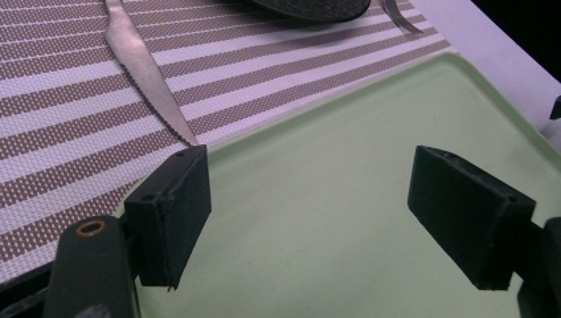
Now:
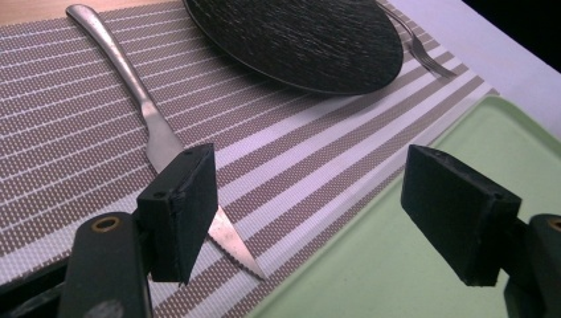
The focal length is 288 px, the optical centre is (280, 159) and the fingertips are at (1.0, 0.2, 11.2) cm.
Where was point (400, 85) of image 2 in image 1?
[365, 32]
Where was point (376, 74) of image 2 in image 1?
[340, 12]
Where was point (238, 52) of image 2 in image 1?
out of view
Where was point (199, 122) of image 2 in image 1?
[161, 23]
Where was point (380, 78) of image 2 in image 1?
[343, 15]
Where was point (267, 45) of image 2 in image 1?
out of view
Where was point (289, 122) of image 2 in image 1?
[249, 39]
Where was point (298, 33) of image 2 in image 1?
out of view
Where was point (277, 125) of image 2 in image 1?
[237, 39]
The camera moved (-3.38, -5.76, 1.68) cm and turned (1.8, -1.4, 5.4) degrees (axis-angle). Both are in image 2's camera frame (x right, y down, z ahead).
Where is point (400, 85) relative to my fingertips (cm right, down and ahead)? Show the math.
Same point in image 1: (365, 32)
Lens distortion: small
Without the rotation = (365, 32) rotated by (-1.8, 1.4, -5.4) degrees = (360, 34)
Disparity in y = 34 - 85 = -51 px
Pixels from centre = 34 - 159 = -125 px
Depth = (focal length × move down - pixels from centre × move ahead) / disparity = (288 × (-5.76) - (-125) × 1.68) / (-51) = (-1658.88 - (-210)) / (-51) = -1448.88 / (-51) = 28.4 cm
Right of the camera = (x - centre x) × depth / focal length = (400 - 280) × 28.4 / 288 = 11.8 cm
Down from the camera = (y - centre y) × depth / focal length = (85 - 159) × 28.4 / 288 = -7.3 cm
Offset = (right, down, depth) - fingertips = (11.8, -7.3, 28.4) - (1.0, 0.2, 11.2) = (10.8, -7.5, 17.2) cm
Between the fingers? no
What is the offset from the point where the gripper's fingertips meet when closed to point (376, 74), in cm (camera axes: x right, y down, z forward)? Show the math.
Same point in image 1: (340, 12)
Lens distortion: small
Without the rotation = (340, 12) rotated by (-1.8, 1.4, -5.4) degrees = (333, 17)
Disparity in y = 17 - 74 = -57 px
Pixels from centre = 17 - 159 = -142 px
Depth = (focal length × move down - pixels from centre × move ahead) / disparity = (288 × (-5.76) - (-142) × 1.68) / (-57) = (-1658.88 - (-238.56)) / (-57) = -1420.32 / (-57) = 24.9 cm
Right of the camera = (x - centre x) × depth / focal length = (376 - 280) × 24.9 / 288 = 8.3 cm
Down from the camera = (y - centre y) × depth / focal length = (74 - 159) × 24.9 / 288 = -7.3 cm
Offset = (right, down, depth) - fingertips = (8.3, -7.3, 24.9) - (1.0, 0.2, 11.2) = (7.3, -7.5, 13.7) cm
Between the fingers? no
